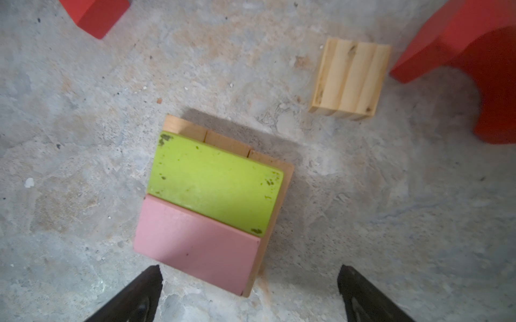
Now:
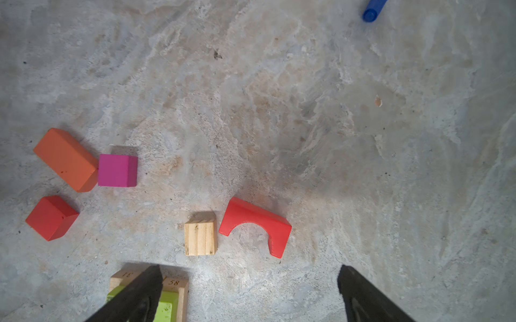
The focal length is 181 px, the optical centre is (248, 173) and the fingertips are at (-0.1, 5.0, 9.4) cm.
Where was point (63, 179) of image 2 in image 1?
out of view
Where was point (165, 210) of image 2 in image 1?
[279, 25]
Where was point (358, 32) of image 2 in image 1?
out of view
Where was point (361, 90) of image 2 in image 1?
out of view
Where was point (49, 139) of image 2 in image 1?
out of view
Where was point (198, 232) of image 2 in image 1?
[353, 61]
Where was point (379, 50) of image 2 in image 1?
out of view
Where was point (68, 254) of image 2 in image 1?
[104, 73]
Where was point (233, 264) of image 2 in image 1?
[384, 158]
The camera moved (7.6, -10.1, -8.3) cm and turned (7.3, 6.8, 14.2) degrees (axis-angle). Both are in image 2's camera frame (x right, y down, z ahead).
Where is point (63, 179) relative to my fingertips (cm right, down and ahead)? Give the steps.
In image 1: out of view, so can't triangulate
Estimated depth: about 18.0 cm
Right of the camera = (x - centre x) * depth / focal length = (63 - 248) * 18.0 / 181 = -18.4 cm
Down from the camera = (y - centre y) * depth / focal length = (179 - 173) * 18.0 / 181 = 0.6 cm
Offset = (right, down, depth) - fingertips = (-18.4, 0.6, 18.0) - (-0.1, 5.0, 9.4) = (-18.3, -4.4, 8.6) cm
Would closing now pinch that exact spot? no
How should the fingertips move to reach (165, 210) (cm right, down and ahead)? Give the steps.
In image 1: (279, 25)
Lens distortion: small
Corrected for the turn = (279, 25) rotated by (-7.3, -6.8, -14.2) degrees = (225, 60)
Disparity in y = 60 - 210 = -150 px
Pixels from centre = 60 - 173 = -113 px
Depth = (focal length * move down - pixels from centre * move ahead) / disparity = (181 * (-10.1) - (-113) * (-8.3)) / (-150) = (-1828.1 - 937.9) / (-150) = -2766 / (-150) = 18.4 cm
Right of the camera: about -8.5 cm
Down from the camera: about 3.5 cm
Offset = (right, down, depth) - fingertips = (-8.5, 3.5, 18.4) - (-0.1, 5.0, 9.4) = (-8.4, -1.5, 9.0) cm
Would closing now pinch that exact spot? no
